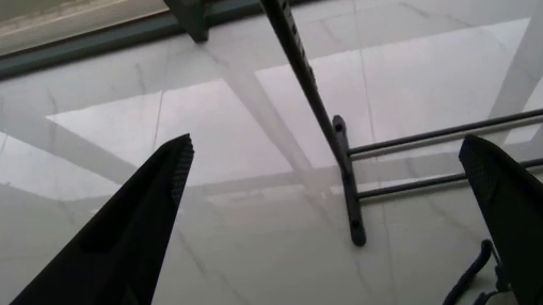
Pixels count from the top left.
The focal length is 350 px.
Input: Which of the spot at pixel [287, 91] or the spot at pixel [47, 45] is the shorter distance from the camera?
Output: spot at pixel [287, 91]
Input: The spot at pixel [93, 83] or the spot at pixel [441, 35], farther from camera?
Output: spot at pixel [93, 83]
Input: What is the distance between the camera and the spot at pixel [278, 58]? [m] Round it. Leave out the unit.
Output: 1.3
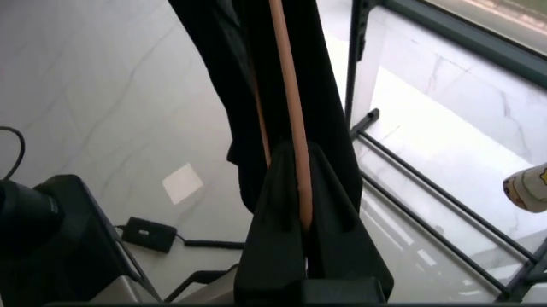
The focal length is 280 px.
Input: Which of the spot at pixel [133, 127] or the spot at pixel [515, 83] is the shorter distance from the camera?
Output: spot at pixel [515, 83]
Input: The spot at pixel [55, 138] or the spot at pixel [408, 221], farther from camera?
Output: spot at pixel [55, 138]
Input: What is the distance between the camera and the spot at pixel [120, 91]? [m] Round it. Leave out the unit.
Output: 1.5
